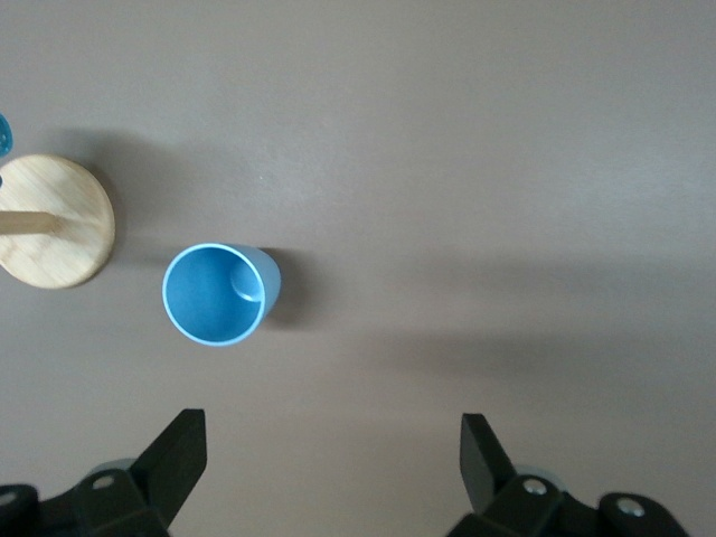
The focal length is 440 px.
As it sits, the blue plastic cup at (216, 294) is ten centimetres tall.
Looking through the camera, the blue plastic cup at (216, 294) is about forty centimetres away.
